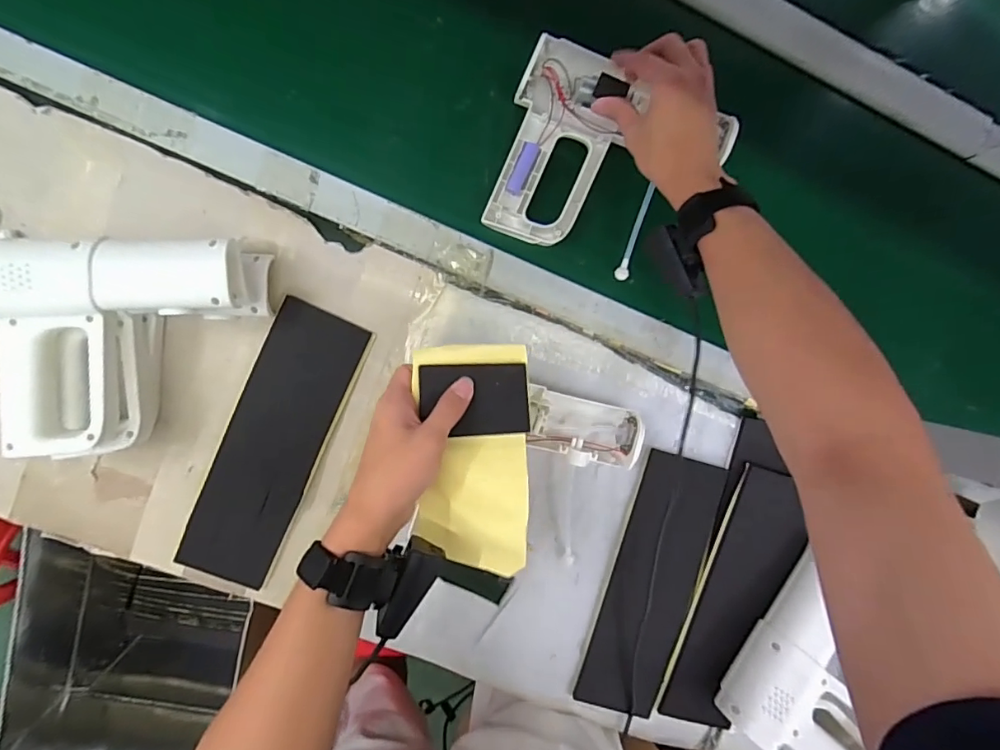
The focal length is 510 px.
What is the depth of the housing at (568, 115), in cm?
49.9
